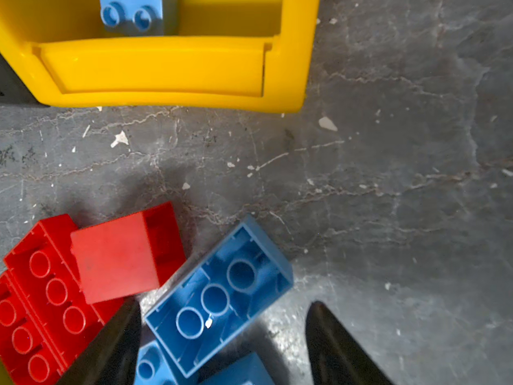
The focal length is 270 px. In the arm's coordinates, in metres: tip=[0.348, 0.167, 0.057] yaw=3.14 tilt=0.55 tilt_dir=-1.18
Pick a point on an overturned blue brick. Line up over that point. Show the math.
Overturned blue brick: at (218, 297)
Spot straight below the gripper: (235, 282)
Offset right in the picture: about -0.008 m
Offset up in the picture: about -0.008 m
Picture right, in the arm's axes = (cos(yaw), sin(yaw)) = (cos(3.14), sin(3.14)) = (-1.000, 0.002)
Picture up, in the arm's axes = (-sin(yaw), cos(yaw)) = (-0.002, -1.000)
Move = offset right * picture right + offset up * picture up = -0.008 * (-1.000, 0.002) + (-0.008) * (-0.002, -1.000) = (0.008, 0.008) m
Target = tip + move = (0.348, 0.167) + (0.008, 0.008) = (0.356, 0.175) m
Length of the move = sqrt(0.008^2 + 0.008^2) = 0.011 m
Lined up before the move (within 0.02 m)? 0.011 < 0.02, so yes
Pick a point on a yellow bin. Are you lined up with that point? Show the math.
Yellow bin: at (155, 68)
Spot straight below the gripper: (235, 282)
Offset right in the picture: about -0.027 m
Offset up in the picture: about 0.083 m
Picture right, in the arm's axes = (cos(yaw), sin(yaw)) = (cos(3.14), sin(3.14)) = (-1.000, 0.002)
Picture up, in the arm's axes = (-sin(yaw), cos(yaw)) = (-0.002, -1.000)
Move = offset right * picture right + offset up * picture up = -0.027 * (-1.000, 0.002) + 0.083 * (-0.002, -1.000) = (0.027, -0.083) m
Target = tip + move = (0.348, 0.167) + (0.027, -0.083) = (0.375, 0.084) m
Length of the move = sqrt(0.027^2 + (-0.083)^2) = 0.087 m
Lined up (within 0.02 m)? 0.087 >= 0.02, so no
